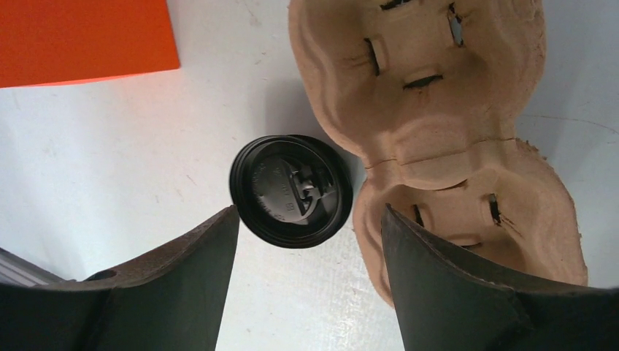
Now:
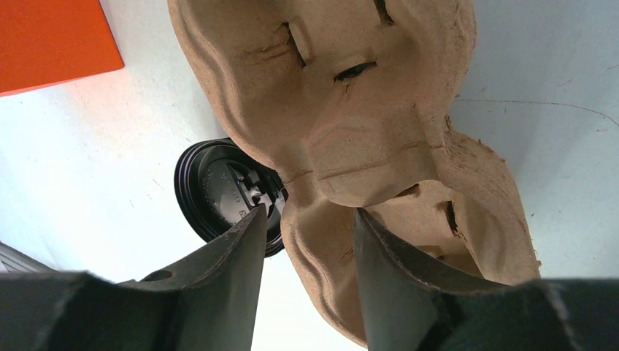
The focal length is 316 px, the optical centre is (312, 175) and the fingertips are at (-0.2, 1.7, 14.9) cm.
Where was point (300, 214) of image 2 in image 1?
[375, 196]
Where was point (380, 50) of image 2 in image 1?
[447, 67]
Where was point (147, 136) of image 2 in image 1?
[189, 133]
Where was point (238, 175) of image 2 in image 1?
[292, 169]
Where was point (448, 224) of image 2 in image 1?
[490, 213]
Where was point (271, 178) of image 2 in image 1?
[327, 172]
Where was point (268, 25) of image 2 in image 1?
[355, 39]
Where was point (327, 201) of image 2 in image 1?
[399, 186]
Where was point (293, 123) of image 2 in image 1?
[370, 121]
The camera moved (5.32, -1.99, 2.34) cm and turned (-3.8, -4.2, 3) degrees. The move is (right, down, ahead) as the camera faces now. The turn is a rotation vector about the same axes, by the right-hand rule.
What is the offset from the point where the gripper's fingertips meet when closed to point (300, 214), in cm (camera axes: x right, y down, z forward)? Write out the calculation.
Match in image 1: (375, 196)
Lens distortion: small
Corrected for the turn = (375, 196) rotated by (3.8, 4.2, -3) degrees = (400, 171)
Disparity in x = 400 − 300 = 100 px
Pixels from centre = 400 − 312 = 88 px
Depth = (focal length × move right − pixels from centre × move ahead) ÷ disparity = (316 × 5.32 − 88 × 2.34) ÷ 100 = (1681.12 − 205.92) ÷ 100 = 1475.2 ÷ 100 = 14.8 cm
Right of the camera = (x − centre x) × depth ÷ focal length = (300 − 312) × 14.8 ÷ 316 = -0.6 cm
Down from the camera = (y − centre y) × depth ÷ focal length = (214 − 175) × 14.8 ÷ 316 = 1.8 cm
Offset = (right, down, depth) − fingertips = (-0.6, 1.8, 14.8) − (-0.2, 1.7, 14.9) = (-0.4, 0.1, -0.1) cm
Would the fingertips close on that exact spot? yes
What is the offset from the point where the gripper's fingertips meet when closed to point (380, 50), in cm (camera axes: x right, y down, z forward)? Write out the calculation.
Match in image 1: (447, 67)
Lens distortion: small
Corrected for the turn = (447, 67) rotated by (3.8, 4.2, -3) degrees = (473, 31)
Disparity in x = 473 − 380 = 93 px
Pixels from centre = 473 − 312 = 161 px
Depth = (focal length × move right − pixels from centre × move ahead) ÷ disparity = (316 × 5.32 − 161 × 2.34) ÷ 93 = (1681.12 − 376.74) ÷ 93 = 1304.38 ÷ 93 = 14.0 cm
Right of the camera = (x − centre x) × depth ÷ focal length = (380 − 312) × 14.0 ÷ 316 = 3.0 cm
Down from the camera = (y − centre y) × depth ÷ focal length = (50 − 175) × 14.0 ÷ 316 = -5.5 cm
Offset = (right, down, depth) − fingertips = (3.0, -5.5, 14.0) − (-0.2, 1.7, 14.9) = (3.2, -7.2, -0.9) cm
Would the fingertips close on that exact spot? no
